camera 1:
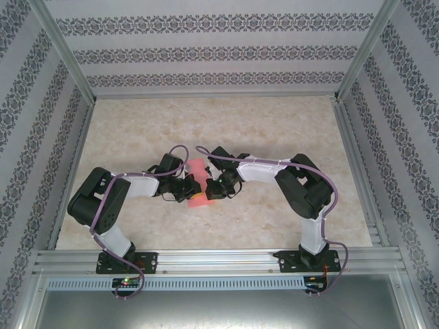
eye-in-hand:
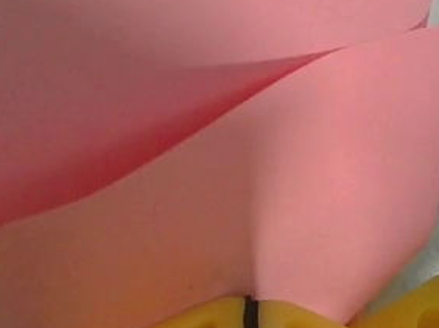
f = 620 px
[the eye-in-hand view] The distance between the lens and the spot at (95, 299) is 7.3 centimetres.
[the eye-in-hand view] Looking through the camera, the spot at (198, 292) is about 8.7 centimetres away.
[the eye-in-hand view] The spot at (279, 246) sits 9.6 centimetres from the camera.
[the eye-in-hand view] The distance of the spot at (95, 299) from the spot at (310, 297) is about 5.0 centimetres.
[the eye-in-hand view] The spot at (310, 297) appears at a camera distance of 11.2 centimetres.
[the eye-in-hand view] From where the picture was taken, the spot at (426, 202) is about 13.2 centimetres away.
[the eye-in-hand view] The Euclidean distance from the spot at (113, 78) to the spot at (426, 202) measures 9.2 centimetres.
